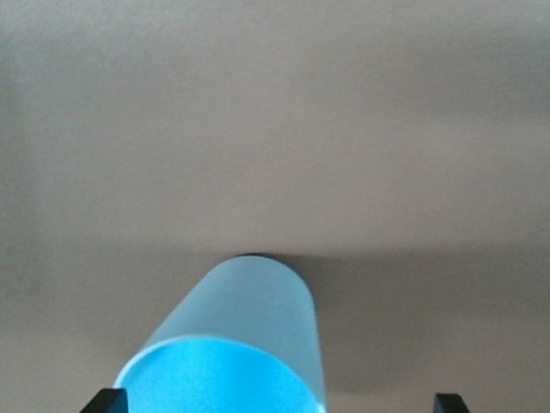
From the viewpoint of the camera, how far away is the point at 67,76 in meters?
0.23

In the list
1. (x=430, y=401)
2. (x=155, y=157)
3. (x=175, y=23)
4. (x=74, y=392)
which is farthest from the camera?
(x=74, y=392)

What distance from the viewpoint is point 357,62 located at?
0.696 feet

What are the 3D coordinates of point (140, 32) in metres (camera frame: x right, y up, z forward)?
(-0.055, 0.072, 0.220)

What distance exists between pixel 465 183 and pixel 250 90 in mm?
102

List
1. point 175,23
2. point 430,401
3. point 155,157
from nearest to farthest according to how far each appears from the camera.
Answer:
point 175,23, point 155,157, point 430,401

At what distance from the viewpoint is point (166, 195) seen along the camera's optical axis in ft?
0.80

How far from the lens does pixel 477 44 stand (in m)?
0.20

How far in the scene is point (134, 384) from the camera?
0.19 meters

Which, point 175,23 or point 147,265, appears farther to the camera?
point 147,265

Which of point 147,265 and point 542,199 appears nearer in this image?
point 542,199

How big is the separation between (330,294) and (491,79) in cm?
12.1

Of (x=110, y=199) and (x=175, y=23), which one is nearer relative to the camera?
(x=175, y=23)

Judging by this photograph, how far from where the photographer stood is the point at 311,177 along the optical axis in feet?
0.76

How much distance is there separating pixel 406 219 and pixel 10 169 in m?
0.18

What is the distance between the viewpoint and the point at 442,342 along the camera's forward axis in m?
0.25

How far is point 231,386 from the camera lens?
0.771ft

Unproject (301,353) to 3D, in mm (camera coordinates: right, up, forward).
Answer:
(9, -51, 176)

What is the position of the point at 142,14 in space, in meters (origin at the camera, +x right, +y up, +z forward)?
(-0.054, 0.078, 0.218)

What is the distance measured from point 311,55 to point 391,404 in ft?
0.59

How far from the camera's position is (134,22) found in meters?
0.22

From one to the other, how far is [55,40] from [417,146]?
0.16m

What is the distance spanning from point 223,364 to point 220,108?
117 mm
